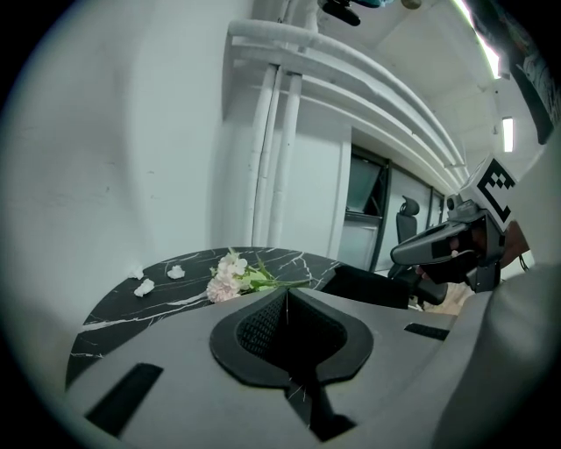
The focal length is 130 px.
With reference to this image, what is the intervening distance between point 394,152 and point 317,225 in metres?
1.451

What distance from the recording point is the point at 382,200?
158.2 cm

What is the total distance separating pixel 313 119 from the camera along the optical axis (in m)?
0.948

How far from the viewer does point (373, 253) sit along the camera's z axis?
1.689 metres

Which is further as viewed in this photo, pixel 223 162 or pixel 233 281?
pixel 223 162

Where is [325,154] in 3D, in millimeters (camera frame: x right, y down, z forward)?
(359, -586, 1025)

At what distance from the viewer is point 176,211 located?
1.541ft

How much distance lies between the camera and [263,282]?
284 millimetres

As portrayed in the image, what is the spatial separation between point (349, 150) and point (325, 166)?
1.055 ft

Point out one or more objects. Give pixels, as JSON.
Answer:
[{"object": "bag", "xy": [372, 285]}]

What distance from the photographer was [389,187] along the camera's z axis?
1519 millimetres

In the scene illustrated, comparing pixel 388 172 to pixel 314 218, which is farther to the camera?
pixel 388 172

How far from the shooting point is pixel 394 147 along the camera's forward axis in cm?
119.1

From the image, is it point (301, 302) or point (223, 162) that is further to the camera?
point (223, 162)

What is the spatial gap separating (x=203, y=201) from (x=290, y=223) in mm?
637

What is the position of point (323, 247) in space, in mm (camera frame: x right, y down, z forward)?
(357, 216, 1156)

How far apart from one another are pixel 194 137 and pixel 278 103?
26.95 inches

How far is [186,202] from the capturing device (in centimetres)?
54.6
